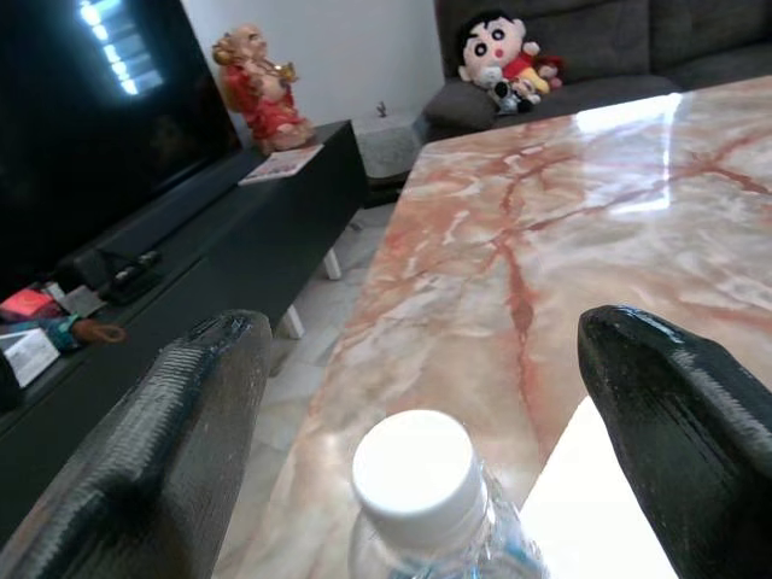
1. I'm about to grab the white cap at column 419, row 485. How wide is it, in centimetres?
2.8 centimetres
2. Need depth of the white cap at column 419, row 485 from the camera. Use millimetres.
107 millimetres
